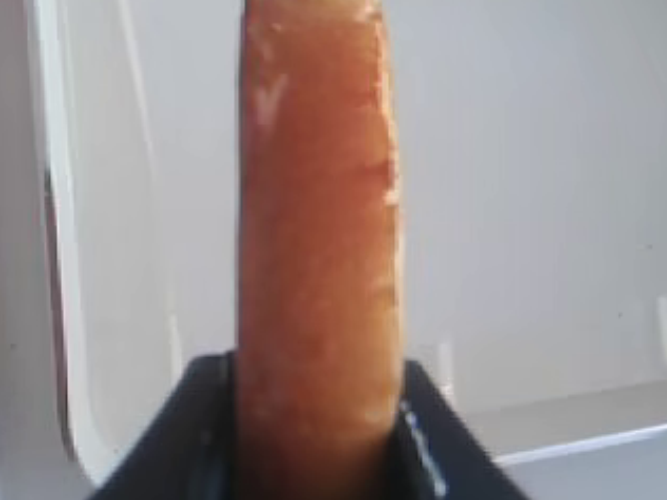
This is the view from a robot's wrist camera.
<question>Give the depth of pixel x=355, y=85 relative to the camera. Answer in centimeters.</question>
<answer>That's 9.5 centimeters.</answer>
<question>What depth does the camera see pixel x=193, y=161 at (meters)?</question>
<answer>Looks like 0.277 meters.</answer>
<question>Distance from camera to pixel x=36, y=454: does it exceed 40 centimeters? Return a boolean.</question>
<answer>false</answer>
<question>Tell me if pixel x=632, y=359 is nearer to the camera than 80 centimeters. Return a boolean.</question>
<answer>true</answer>
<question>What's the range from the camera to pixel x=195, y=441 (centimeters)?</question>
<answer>I'd estimate 9.6 centimeters.</answer>
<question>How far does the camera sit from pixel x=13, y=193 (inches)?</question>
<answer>Somewhere near 10.1 inches.</answer>
